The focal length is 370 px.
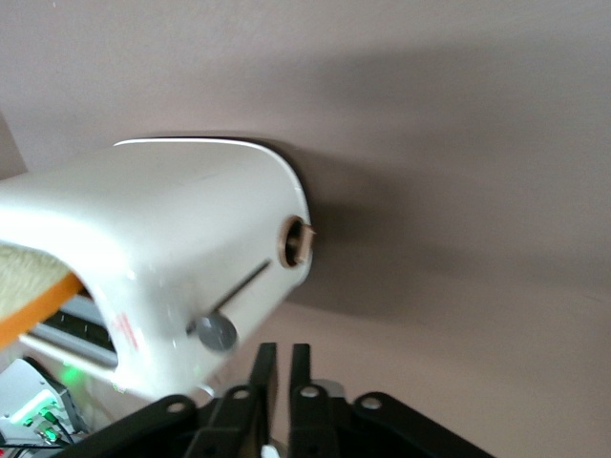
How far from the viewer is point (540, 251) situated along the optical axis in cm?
23.5

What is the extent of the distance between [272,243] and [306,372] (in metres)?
0.130

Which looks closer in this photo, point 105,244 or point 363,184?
point 105,244

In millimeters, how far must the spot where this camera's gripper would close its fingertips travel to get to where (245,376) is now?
337

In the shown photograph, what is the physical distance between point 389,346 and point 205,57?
0.288 metres

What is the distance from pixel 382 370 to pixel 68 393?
0.821 m

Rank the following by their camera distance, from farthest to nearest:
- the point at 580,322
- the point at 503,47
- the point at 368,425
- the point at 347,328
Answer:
the point at 347,328 → the point at 580,322 → the point at 503,47 → the point at 368,425

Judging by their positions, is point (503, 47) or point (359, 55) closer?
point (503, 47)

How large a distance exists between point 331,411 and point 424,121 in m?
0.192

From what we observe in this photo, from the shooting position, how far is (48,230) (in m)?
0.191

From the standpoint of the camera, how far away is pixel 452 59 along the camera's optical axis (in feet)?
0.699

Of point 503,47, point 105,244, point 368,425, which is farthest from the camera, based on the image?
point 503,47

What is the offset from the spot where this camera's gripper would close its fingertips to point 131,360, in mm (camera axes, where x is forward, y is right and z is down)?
(48, -90, 19)

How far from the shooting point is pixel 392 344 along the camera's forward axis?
32.6 cm

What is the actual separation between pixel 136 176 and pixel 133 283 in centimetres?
8.6

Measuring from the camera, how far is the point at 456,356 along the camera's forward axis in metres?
0.300

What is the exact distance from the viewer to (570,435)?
28.3 centimetres

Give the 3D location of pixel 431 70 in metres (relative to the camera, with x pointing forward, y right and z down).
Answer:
(0.220, 0.073, -0.096)

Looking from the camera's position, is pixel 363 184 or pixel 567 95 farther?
pixel 363 184

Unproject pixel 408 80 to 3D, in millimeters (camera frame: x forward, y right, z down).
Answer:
(229, 61, -93)

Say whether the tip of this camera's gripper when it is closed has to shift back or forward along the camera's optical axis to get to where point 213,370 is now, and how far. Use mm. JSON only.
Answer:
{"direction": "forward", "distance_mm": 70}

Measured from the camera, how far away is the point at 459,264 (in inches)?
10.43

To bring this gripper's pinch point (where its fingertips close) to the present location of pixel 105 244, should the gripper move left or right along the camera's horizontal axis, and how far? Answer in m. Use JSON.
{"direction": "left", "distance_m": 0.090}

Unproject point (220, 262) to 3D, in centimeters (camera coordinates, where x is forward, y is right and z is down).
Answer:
(20.6, -5.0, 1.9)

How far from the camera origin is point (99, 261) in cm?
17.8

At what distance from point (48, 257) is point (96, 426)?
0.816 metres

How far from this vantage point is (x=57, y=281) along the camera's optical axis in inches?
8.24
